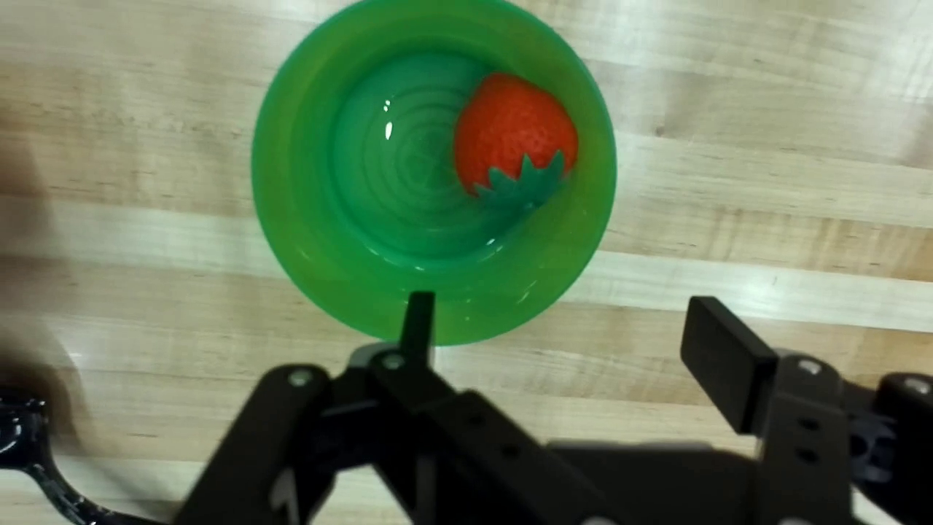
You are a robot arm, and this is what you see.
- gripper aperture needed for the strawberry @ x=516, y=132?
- 45 millimetres
